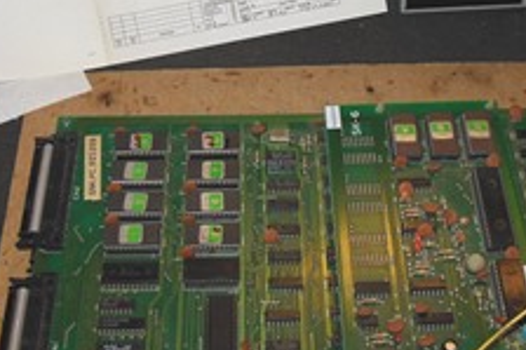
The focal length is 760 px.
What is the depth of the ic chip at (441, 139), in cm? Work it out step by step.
Endpoints: (440, 113), (445, 159)
Real size ≈ 2.9 cm
Apparent size = √((445 - 440)² + (159 - 113)²) = 46 px
Distance = focal length · real size / apparent size = 760 · 2.9 / 46 = 47.9 cm
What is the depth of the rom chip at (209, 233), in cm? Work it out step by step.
Endpoints: (185, 233), (240, 233)
Real size ≈ 3.3 cm
Apparent size = 240 - 185 = 55 px
Distance = focal length · real size / apparent size = 760 · 3.3 / 55 = 45.6 cm
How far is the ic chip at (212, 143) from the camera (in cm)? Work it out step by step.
Endpoints: (186, 139), (239, 144)
Real size ≈ 3.5 cm
Apparent size = √((239 - 186)² + (144 - 139)²) = 53 px
Distance = focal length · real size / apparent size = 760 · 3.5 / 53 = 50.2 cm
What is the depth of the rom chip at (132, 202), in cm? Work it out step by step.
Endpoints: (107, 202), (163, 202)
Real size ≈ 3.4 cm
Apparent size = 163 - 107 = 56 px
Distance = focal length · real size / apparent size = 760 · 3.4 / 56 = 46.1 cm
